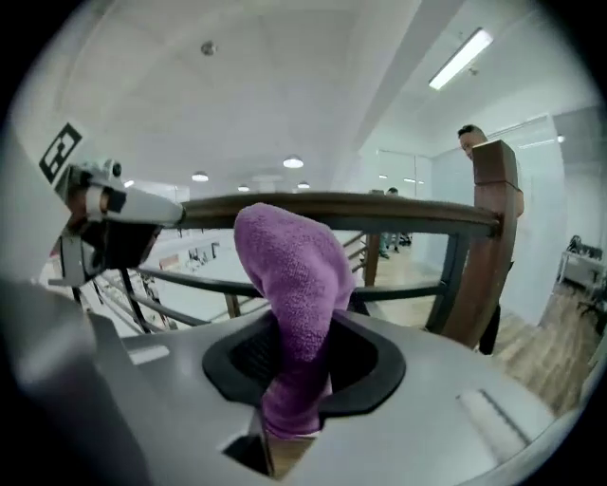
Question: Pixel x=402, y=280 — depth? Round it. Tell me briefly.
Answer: About 1.8 metres from the camera.

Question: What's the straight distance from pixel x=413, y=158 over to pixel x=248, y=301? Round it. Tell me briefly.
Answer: I'd say 4.2 metres.

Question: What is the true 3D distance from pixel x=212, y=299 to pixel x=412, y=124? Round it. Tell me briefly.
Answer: That's roughly 5.2 metres.

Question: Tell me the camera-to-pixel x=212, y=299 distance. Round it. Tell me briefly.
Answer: Its depth is about 2.2 metres.

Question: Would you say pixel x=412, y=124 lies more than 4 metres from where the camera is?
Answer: no

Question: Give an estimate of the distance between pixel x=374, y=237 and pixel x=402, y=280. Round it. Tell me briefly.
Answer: 0.9 metres or so.

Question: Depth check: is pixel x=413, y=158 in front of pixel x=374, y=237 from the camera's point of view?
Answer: no

